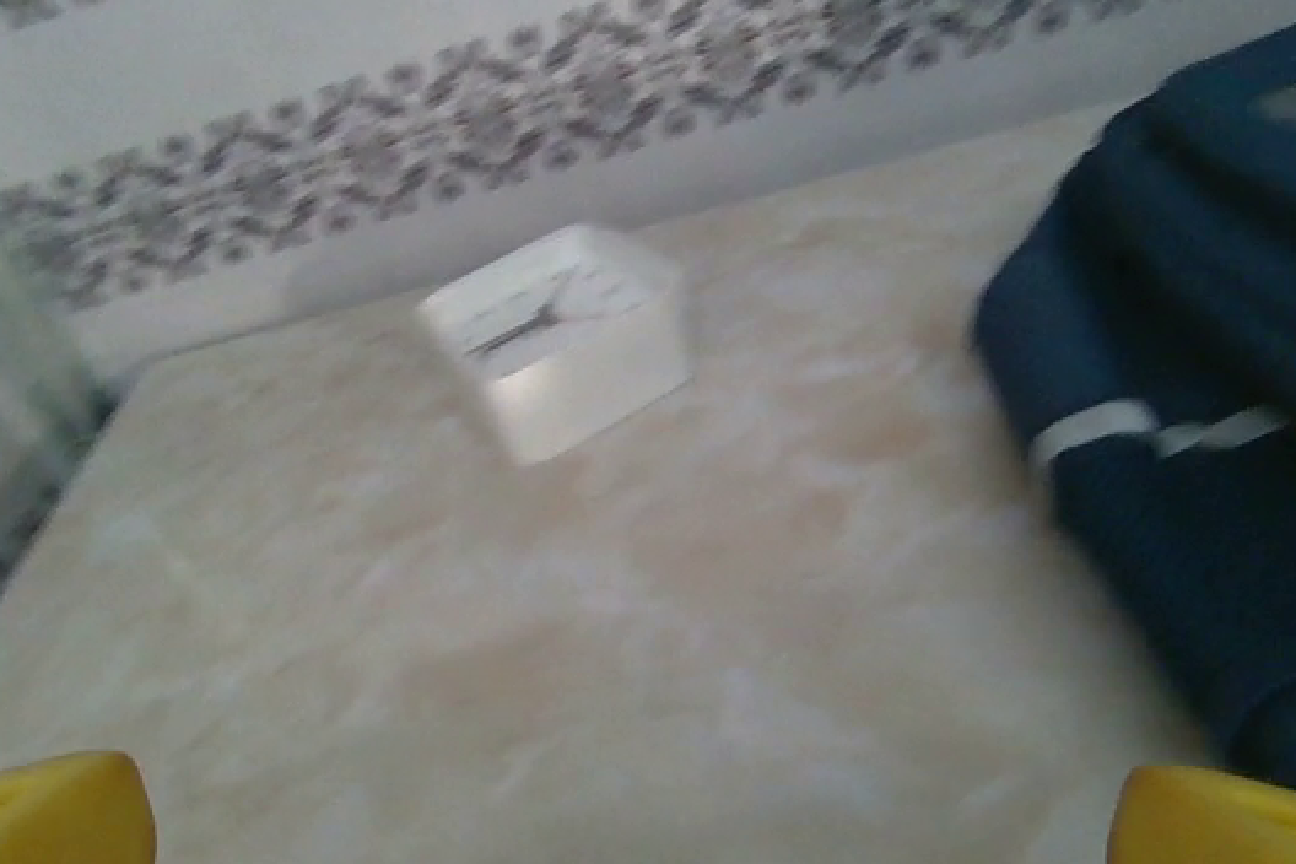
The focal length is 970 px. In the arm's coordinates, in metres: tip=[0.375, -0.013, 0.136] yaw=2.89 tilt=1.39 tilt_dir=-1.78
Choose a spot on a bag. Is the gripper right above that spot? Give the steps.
Bag: pixel (1250, 428)
Going straight down, the gripper lands: below the image
Gap right in the image ≈ 0.129 m
Gap up in the image ≈ 0.126 m
Image right, in the arm's axes = (cos(yaw), sin(yaw)) = (cos(2.89), sin(2.89)) = (-0.969, 0.249)
Image up, in the arm's axes = (-sin(yaw), cos(yaw)) = (-0.249, -0.969)
Move = gap right × image right + gap up × image up = 0.129 × (-0.969, 0.249) + 0.126 × (-0.249, -0.969) = (-0.156, -0.090) m
New position = tip + move = (0.375, -0.013) + (-0.156, -0.090) = (0.219, -0.103) m
Length of the move = √((-0.156)² + (-0.090)²) = 0.180 m
Lined up (within 0.02 m)? 0.180 ≥ 0.02, so no
